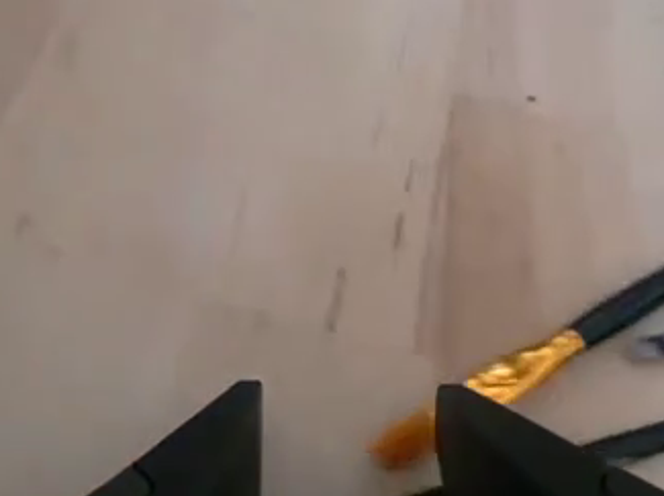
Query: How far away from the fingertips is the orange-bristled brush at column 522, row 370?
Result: About 3.2 centimetres
